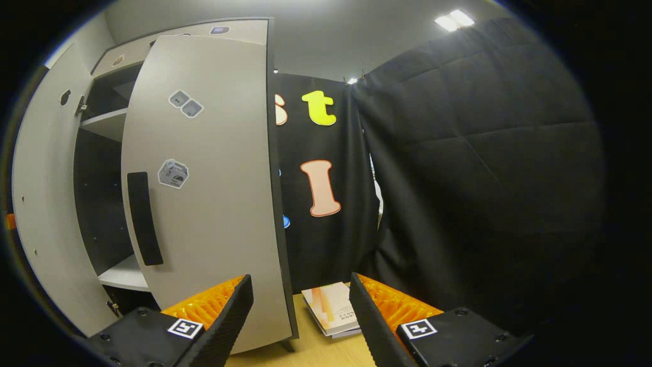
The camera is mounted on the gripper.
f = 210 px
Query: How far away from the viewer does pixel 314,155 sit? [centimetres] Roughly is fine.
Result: It's roughly 103 cm from the lens.
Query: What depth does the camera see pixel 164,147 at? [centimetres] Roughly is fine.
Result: 23 cm, roughly.
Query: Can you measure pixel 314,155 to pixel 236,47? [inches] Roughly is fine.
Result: ~30 in
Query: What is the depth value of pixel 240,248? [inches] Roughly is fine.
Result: Maybe 11 in.
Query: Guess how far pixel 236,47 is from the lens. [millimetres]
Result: That's 300 mm.
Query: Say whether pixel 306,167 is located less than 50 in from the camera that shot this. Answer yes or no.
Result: Yes.
